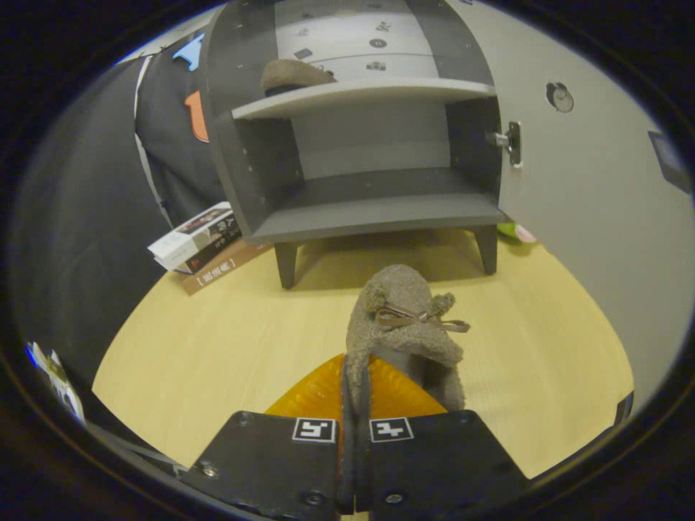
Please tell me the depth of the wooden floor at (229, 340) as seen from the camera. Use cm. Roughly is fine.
30

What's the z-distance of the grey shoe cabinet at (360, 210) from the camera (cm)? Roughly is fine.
32

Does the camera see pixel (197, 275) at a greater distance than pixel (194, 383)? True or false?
True

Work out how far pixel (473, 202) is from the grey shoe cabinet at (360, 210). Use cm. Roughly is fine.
16

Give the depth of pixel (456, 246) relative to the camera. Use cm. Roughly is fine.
40

